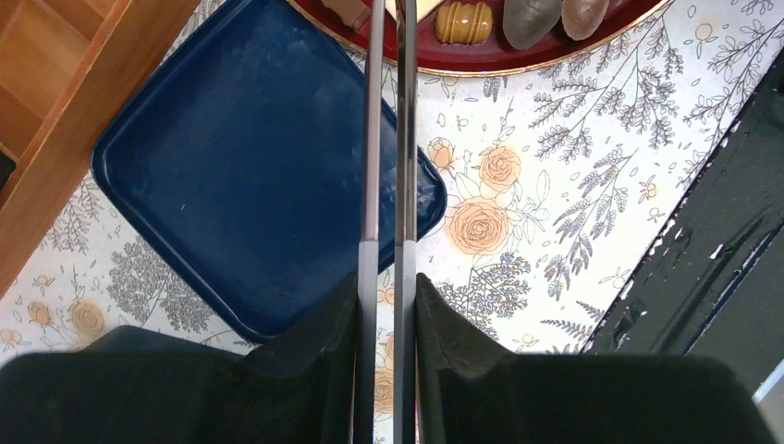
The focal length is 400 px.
(1) Give the lateral move that would center the gripper on the round red plate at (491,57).
a. right by 0.059 m
b. left by 0.059 m
Solution: a
(2) From the tips of the fingers, how far is it to the blue lid?
a. 0.048 m
b. 0.091 m
c. 0.025 m
d. 0.174 m
Solution: d
(3) Test item: indicate whether the wooden box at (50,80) is located left or right of the gripper.
a. left
b. right
Solution: a
